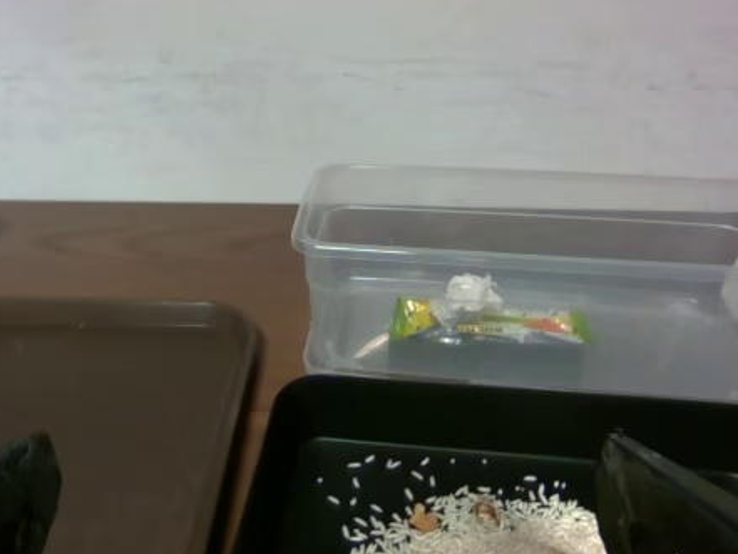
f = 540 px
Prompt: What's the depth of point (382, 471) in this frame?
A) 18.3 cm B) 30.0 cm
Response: B

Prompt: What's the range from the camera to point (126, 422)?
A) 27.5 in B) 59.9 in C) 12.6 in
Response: C

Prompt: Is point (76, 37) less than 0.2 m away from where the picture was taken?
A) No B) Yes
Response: A

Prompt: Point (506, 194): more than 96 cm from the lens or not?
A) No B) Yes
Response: A

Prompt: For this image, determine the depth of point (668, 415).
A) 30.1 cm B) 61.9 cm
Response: A

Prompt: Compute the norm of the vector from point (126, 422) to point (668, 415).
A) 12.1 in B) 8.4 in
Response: A

